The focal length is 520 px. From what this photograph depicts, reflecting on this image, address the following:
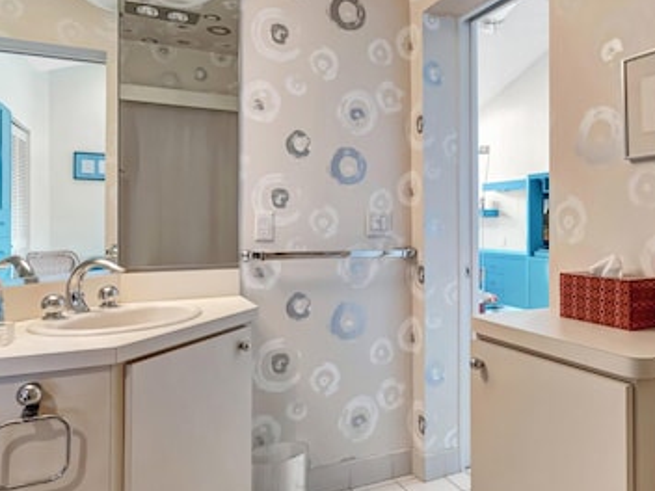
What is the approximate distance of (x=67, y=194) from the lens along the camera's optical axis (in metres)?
1.86

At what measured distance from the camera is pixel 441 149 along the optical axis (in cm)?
216

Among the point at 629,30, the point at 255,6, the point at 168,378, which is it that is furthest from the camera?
the point at 255,6

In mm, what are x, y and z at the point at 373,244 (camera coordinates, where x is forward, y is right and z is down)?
(2227, 210, -7)

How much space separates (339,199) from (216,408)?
3.12 ft

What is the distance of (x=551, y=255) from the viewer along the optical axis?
1.46m

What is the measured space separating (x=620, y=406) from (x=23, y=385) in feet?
3.95

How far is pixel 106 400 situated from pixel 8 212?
2.41 ft

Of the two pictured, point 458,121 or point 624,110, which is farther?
point 458,121

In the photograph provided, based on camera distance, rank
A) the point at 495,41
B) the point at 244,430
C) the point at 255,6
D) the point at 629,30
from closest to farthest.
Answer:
1. the point at 629,30
2. the point at 244,430
3. the point at 255,6
4. the point at 495,41

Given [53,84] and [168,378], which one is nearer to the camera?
[168,378]

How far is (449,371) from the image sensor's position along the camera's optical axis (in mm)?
2239

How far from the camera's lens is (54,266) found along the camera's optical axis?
1.82 metres

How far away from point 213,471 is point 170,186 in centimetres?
99

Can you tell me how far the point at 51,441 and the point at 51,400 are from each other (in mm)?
87

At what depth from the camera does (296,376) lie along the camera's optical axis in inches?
85.4

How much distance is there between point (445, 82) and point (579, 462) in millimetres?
1620

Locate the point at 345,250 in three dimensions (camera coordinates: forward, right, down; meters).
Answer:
(2.19, 0.09, 0.02)

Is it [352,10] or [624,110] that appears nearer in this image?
[624,110]

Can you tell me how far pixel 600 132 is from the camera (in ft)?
4.20

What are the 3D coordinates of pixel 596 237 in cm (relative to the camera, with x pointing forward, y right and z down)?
(130, 72, -2)

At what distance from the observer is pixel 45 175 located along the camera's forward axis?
1802 mm

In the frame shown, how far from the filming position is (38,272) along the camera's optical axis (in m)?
1.78
